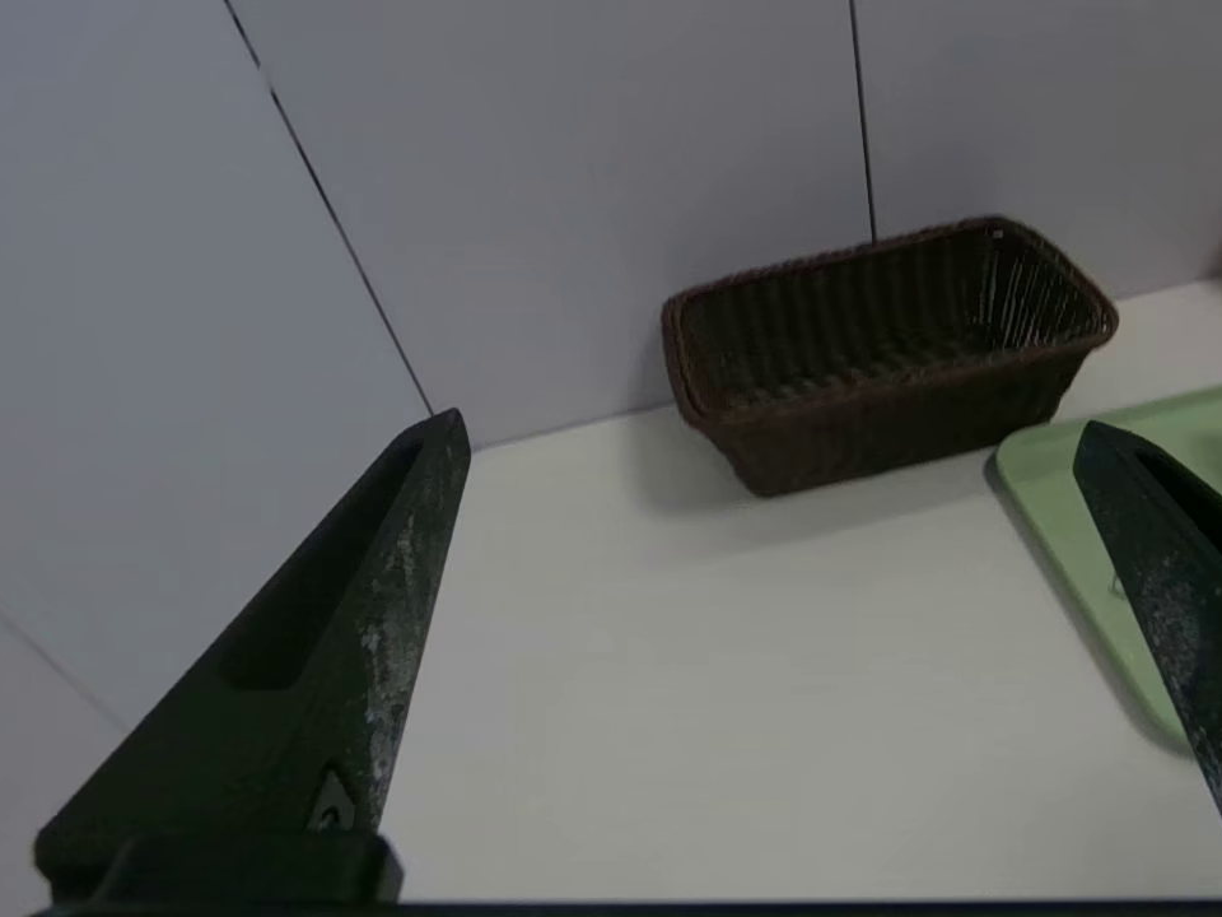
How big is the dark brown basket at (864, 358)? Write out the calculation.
Physical span ≈ 29.3 cm
Edges: (677, 404), (1109, 301)
Span in pixels = √((1109 − 677)² + (404 − 301)²) = 444 px
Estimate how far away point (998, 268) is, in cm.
65.2
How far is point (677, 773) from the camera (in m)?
0.45
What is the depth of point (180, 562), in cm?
37.6
